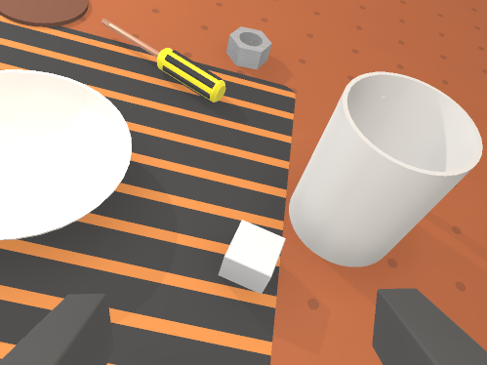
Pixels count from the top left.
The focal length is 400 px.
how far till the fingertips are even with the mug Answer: 14.3 centimetres
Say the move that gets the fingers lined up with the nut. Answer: 0.6 centimetres right, 10.5 centimetres up
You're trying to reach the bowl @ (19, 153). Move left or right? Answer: Left
